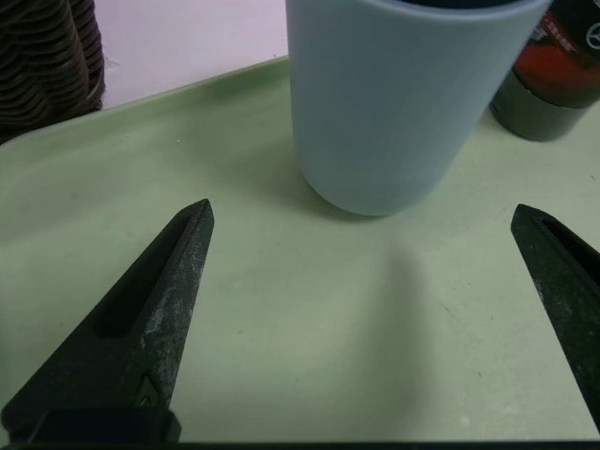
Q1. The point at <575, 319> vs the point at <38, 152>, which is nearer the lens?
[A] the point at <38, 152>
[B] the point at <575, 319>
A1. [B] the point at <575, 319>

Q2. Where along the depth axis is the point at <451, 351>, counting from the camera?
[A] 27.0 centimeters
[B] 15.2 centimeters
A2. [B] 15.2 centimeters

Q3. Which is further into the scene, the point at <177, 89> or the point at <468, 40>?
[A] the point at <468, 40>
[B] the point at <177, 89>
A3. [B] the point at <177, 89>

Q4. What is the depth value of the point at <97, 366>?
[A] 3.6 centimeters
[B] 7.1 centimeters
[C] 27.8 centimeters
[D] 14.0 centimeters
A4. [B] 7.1 centimeters

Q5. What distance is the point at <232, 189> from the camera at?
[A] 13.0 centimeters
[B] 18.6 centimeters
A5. [B] 18.6 centimeters

